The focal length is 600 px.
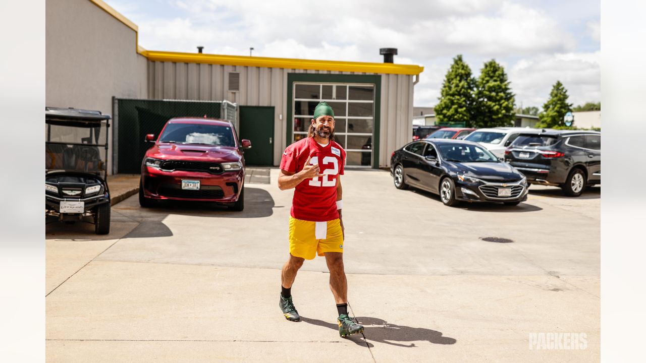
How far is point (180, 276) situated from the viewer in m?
6.57

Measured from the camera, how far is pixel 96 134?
352 inches

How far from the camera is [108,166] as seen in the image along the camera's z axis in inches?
650

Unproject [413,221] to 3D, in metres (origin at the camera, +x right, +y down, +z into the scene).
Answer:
(1.70, 0.75, 11.23)

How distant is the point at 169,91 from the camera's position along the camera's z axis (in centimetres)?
2238

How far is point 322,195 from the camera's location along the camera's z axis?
496 centimetres

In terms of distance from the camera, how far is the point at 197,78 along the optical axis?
2258 cm

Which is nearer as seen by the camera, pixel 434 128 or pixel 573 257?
pixel 573 257

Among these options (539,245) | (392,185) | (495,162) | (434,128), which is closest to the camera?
(539,245)

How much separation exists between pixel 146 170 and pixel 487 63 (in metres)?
62.8

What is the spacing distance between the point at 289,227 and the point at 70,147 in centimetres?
511

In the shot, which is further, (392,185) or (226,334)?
(392,185)

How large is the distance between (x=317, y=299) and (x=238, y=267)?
1.53 meters

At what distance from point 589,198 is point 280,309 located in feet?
42.0

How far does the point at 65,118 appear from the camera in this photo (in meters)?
8.69

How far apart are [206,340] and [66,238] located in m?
4.56

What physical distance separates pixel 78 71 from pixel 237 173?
241 inches

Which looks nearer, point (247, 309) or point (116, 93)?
point (247, 309)

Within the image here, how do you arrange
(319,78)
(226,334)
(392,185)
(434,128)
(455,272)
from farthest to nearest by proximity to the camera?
(434,128) → (319,78) → (392,185) → (455,272) → (226,334)

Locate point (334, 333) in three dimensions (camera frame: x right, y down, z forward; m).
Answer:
(0.09, 1.25, 4.91)

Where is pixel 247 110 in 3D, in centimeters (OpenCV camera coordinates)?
(-290, -273, 2277)

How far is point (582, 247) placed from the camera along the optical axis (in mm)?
9125

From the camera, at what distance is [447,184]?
13570 millimetres
